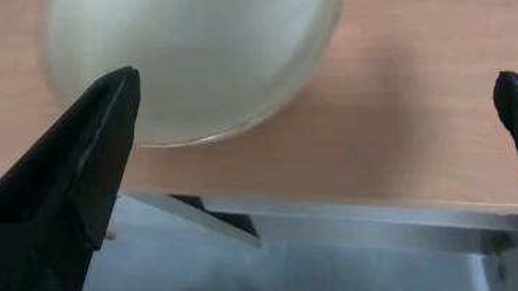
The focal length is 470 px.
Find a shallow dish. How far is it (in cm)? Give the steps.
Location: (196, 10)
Edges: (47, 12), (338, 12)
Apparent span = 338 - 47 = 291 px
True span ≈ 14.4 cm
Depth = focal length · true span / apparent span = 470 · 14.4 / 291 = 23.3 cm
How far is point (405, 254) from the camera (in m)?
0.93
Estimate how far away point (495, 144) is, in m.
0.20
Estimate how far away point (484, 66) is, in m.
0.21
